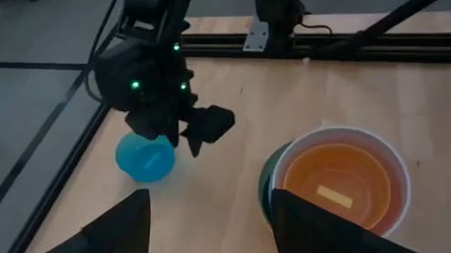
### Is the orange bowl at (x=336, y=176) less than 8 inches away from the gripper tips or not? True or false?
false

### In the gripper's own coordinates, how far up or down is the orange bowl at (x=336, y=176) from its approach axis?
down 4.8 inches

